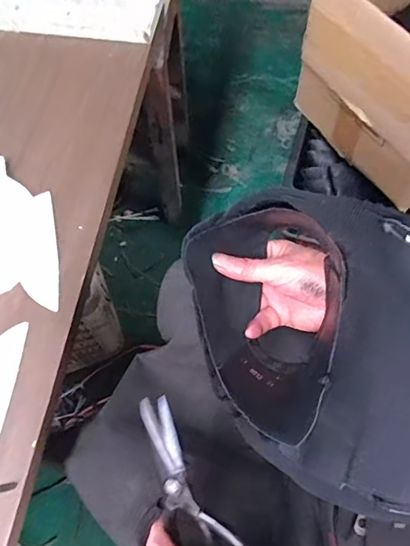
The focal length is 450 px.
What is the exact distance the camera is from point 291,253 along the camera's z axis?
0.370 meters

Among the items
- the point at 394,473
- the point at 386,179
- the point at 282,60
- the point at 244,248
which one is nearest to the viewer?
the point at 394,473

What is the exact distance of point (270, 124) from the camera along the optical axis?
126.0 centimetres

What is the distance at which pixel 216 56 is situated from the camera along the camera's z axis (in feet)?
4.540

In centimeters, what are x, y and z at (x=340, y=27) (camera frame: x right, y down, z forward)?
(19.4, -35.1, 68.2)

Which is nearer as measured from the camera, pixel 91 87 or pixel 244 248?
pixel 244 248

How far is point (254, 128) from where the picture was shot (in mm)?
1254

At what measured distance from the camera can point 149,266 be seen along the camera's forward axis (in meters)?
1.066

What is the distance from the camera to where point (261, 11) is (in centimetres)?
153.8

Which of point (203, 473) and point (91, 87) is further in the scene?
point (91, 87)

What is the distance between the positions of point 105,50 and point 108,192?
0.250 meters

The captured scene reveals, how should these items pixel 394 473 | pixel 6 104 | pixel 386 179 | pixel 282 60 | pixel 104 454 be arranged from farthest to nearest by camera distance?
pixel 282 60 > pixel 386 179 > pixel 6 104 > pixel 104 454 > pixel 394 473

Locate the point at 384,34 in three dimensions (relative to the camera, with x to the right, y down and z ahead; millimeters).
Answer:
(233, -309, 618)

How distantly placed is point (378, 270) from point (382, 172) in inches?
22.19

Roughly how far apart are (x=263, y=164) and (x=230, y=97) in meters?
0.270

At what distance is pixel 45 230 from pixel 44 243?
0.018m

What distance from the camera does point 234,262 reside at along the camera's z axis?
36.9cm

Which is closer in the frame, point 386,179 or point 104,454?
point 104,454

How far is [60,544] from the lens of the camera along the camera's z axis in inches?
30.80

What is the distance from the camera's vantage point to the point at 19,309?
1.621 feet

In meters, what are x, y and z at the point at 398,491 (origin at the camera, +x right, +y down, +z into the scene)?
(0.096, 0.109, 0.216)

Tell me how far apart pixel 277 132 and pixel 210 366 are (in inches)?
40.35

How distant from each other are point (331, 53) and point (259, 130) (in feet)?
1.731
